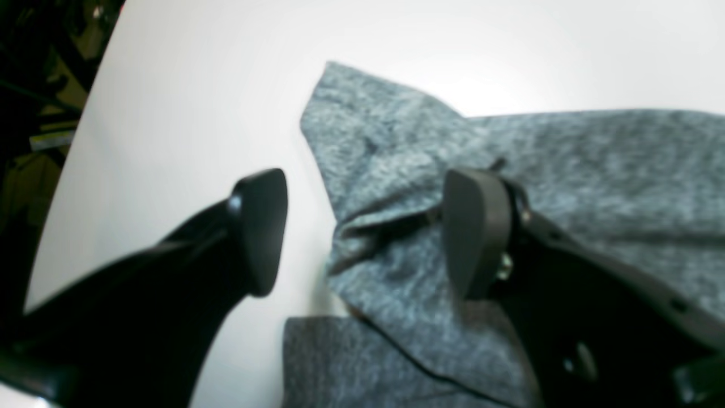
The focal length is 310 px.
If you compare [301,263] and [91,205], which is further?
[91,205]

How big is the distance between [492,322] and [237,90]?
20.4 centimetres

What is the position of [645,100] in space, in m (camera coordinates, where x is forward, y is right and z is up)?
(0.113, 0.103, 0.040)

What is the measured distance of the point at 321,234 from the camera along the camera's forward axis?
0.497 ft

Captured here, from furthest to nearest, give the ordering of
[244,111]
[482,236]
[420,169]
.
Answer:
[244,111] → [420,169] → [482,236]

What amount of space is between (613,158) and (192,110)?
0.25 meters

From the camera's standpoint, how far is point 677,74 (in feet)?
0.36

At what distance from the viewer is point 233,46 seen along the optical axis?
223 mm

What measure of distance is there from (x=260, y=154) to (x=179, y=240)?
0.399ft

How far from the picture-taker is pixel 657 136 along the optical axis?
0.335 feet

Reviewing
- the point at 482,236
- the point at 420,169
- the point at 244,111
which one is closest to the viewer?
the point at 482,236

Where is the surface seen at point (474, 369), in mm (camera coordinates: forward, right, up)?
(104, 36, -55)

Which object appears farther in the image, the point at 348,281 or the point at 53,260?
the point at 53,260

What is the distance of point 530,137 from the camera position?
0.12 meters

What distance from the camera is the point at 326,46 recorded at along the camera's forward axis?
18.5 centimetres

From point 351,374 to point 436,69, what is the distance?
14.5 cm

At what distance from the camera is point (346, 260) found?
13.0 cm

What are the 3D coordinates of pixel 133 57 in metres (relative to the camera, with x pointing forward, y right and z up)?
(0.280, -0.216, 0.138)

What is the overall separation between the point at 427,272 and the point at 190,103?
0.692 ft

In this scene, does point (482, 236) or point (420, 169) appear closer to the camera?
point (482, 236)

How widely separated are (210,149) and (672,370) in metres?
0.23

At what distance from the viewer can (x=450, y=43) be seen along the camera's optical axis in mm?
153

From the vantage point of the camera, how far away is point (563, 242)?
0.224ft
